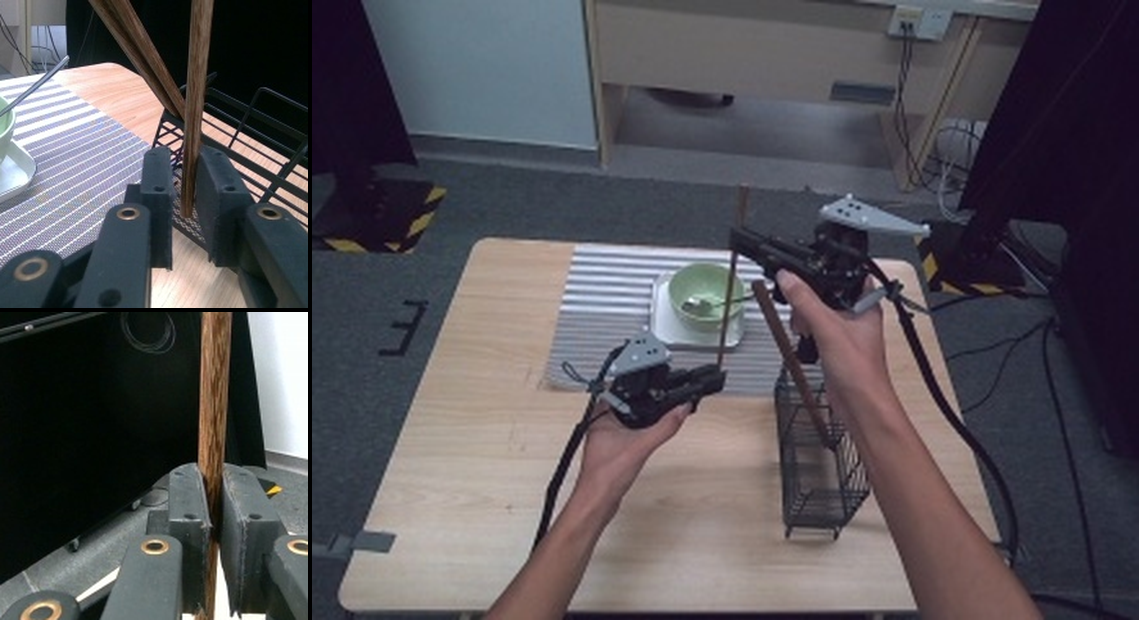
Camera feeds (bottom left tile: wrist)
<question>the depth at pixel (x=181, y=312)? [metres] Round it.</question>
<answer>1.57 metres.</answer>
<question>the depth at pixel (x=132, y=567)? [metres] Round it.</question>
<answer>0.06 metres.</answer>
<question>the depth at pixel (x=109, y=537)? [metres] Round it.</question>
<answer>1.71 metres.</answer>
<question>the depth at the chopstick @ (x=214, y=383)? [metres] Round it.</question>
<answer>0.09 metres.</answer>
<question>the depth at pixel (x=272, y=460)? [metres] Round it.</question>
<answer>1.90 metres.</answer>
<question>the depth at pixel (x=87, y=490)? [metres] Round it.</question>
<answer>1.64 metres.</answer>
